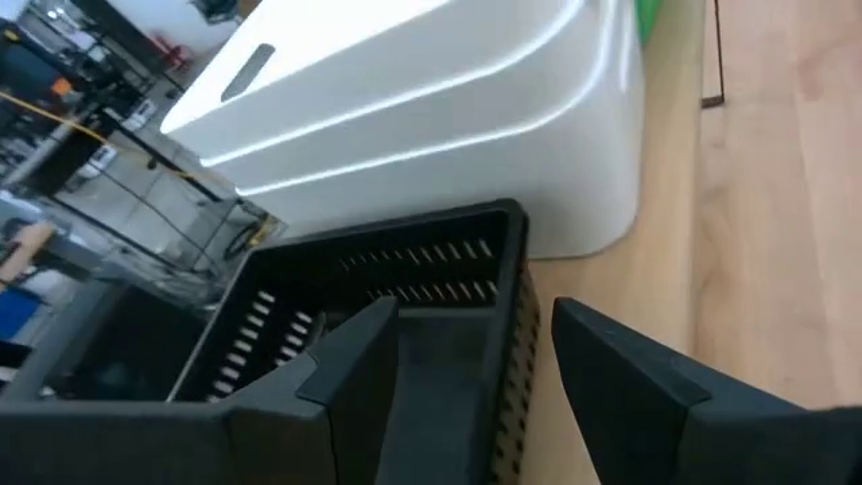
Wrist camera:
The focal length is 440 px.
Query: Left/right offset of the basket @ (438, 260) with respect to the end effector? Roughly is fine.
Result: 1cm left
Query: how much further does the gripper need to advance to be level with the basket @ (438, 260)
Roughly is fine.
Result: about 7cm
